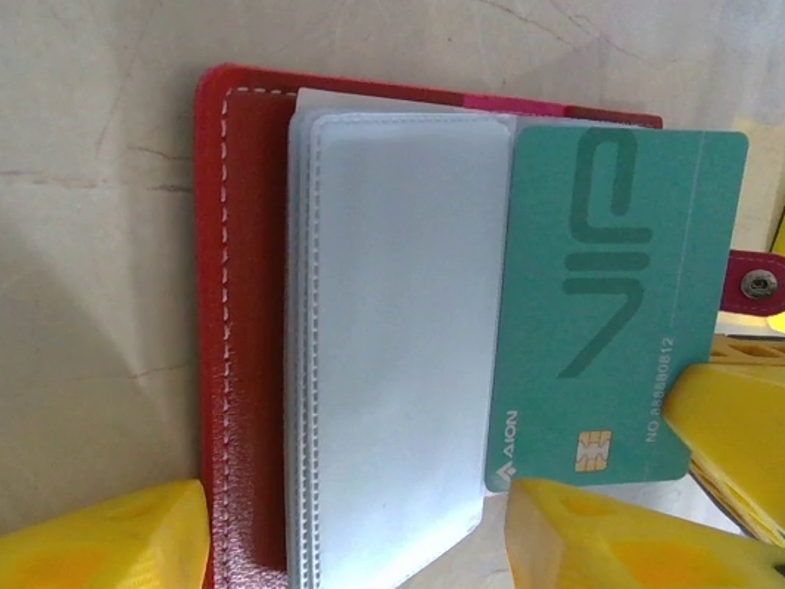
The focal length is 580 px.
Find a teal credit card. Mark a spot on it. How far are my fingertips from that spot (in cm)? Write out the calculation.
Where the fingertips would meet: at (356, 510), depth: about 9.3 cm
Teal credit card: at (610, 307), depth: about 12.9 cm
Forward = object depth - fingertip depth = 12.9 - 9.3 = 3.6 cm
Right of the fingertips: about 5.7 cm
Down from the fingertips: about -3.2 cm
Total distance = sqrt(forward^2 + right^2 + down^2) = sqrt(3.6^2 + 5.7^2 + (-3.2)^2) = 7.5 cm
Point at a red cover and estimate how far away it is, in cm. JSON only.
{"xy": [243, 380], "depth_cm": 8.9}
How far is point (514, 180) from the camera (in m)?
0.12
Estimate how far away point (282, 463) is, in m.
0.10
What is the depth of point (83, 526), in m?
0.07
